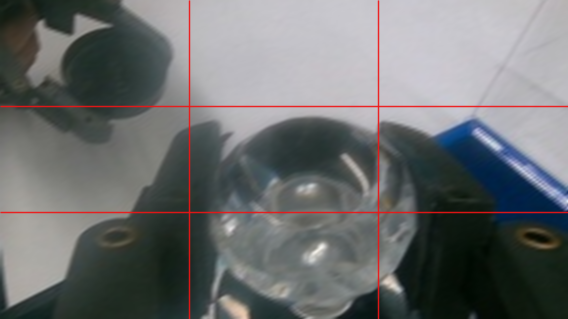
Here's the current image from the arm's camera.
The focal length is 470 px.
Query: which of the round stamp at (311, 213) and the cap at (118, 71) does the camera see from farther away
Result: the cap
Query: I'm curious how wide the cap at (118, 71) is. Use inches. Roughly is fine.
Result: roughly 2 inches
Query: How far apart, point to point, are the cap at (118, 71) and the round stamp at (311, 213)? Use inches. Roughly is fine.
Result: roughly 8 inches
